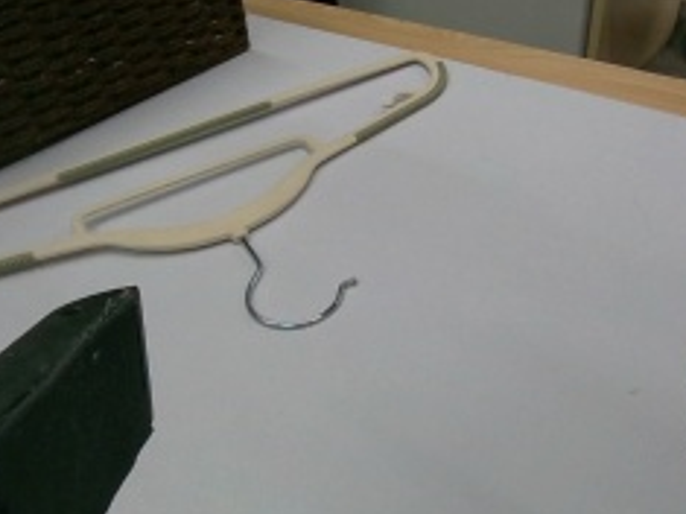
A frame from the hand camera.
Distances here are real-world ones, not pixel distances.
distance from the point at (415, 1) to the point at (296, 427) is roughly 1.571 meters
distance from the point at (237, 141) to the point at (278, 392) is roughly 0.219 meters
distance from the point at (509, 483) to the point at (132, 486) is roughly 0.137 meters
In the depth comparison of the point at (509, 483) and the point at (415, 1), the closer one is the point at (509, 483).
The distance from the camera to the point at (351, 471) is 0.229 meters.
